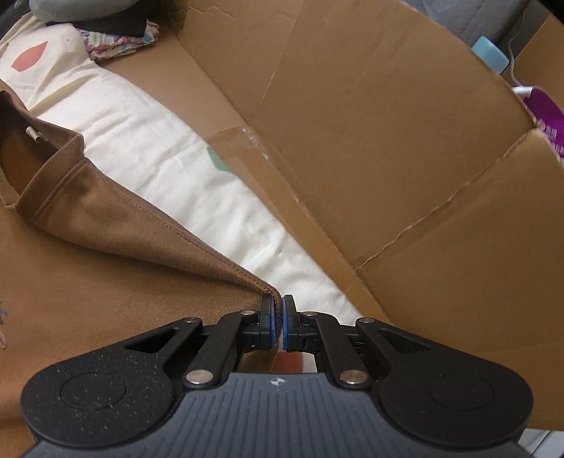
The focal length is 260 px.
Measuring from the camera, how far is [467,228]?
0.135m

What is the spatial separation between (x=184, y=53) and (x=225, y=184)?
0.318 metres

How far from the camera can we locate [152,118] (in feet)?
0.797

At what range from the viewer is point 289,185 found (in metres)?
0.283

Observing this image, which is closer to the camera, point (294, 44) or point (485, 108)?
point (485, 108)

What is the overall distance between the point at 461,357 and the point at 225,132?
1.023 ft

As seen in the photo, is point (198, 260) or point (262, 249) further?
point (262, 249)

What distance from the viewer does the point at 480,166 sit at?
0.121 meters

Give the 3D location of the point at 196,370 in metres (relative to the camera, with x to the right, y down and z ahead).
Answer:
(-0.021, 0.033, 0.058)

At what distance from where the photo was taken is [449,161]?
0.139m

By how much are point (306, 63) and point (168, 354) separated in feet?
0.800

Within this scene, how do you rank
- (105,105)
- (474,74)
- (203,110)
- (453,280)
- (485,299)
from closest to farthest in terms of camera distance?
1. (474,74)
2. (485,299)
3. (453,280)
4. (105,105)
5. (203,110)

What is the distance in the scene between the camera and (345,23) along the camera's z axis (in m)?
0.150

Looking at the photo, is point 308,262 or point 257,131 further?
point 257,131

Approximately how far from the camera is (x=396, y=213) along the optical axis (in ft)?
0.628

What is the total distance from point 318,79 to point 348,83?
0.035 metres

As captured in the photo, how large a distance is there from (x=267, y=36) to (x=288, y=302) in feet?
0.872

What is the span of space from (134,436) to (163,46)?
0.537m

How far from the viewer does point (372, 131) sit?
0.181 meters

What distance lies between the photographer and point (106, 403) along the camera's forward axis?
3.9 cm

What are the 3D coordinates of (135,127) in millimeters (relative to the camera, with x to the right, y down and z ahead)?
(-155, -120, 231)

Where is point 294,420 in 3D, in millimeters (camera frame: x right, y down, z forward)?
(3, 36, 43)

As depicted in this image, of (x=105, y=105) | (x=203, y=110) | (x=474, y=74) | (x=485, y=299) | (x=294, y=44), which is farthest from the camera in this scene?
(x=203, y=110)
